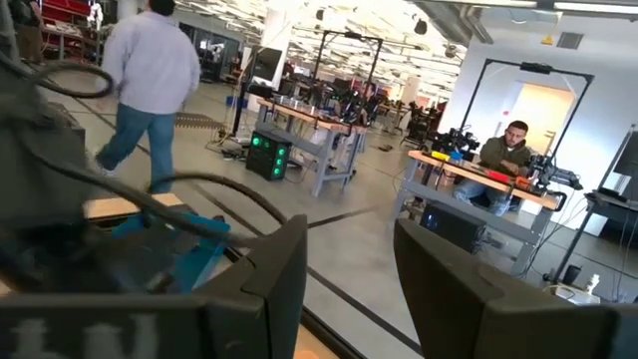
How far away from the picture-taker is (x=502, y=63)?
3.361 meters

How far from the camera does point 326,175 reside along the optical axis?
3734 millimetres

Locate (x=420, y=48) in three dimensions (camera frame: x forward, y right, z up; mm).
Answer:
(5315, 1708, 2140)

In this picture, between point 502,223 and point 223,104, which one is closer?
point 502,223

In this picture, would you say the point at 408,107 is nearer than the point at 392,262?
No

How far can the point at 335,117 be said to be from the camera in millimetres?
3754

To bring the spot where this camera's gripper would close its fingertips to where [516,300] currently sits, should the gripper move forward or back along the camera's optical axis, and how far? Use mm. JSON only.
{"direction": "back", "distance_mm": 53}

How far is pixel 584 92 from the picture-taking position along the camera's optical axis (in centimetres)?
299.9

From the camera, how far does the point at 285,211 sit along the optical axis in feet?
9.996

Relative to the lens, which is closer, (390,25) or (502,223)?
(502,223)

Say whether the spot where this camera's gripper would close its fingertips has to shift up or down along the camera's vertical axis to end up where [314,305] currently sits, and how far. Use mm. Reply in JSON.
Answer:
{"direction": "down", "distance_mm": 753}

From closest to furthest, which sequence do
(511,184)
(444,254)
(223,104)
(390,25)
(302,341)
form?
(444,254)
(302,341)
(511,184)
(390,25)
(223,104)

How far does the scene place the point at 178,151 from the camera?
379.7 cm

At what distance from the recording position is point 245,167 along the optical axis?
389.9 centimetres

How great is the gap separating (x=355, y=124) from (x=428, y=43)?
8.457 ft

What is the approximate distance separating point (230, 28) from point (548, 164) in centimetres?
491.9

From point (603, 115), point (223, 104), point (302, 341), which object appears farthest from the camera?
point (223, 104)

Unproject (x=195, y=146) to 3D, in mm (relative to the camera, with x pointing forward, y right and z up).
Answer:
(4165, -1576, 404)

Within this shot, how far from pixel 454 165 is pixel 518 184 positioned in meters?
0.544

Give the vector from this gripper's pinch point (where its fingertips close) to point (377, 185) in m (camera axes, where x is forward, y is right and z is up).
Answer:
(4.529, 0.852, -0.107)

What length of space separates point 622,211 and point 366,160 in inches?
142.11

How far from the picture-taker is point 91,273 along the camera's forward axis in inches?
8.95

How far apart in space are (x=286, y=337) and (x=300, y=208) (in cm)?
315.2

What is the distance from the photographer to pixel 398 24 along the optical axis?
529.1cm

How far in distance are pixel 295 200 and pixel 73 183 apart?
3.158 metres

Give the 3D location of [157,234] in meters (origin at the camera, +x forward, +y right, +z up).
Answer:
(0.273, -0.137, -0.049)

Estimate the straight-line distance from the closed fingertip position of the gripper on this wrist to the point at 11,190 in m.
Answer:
0.205
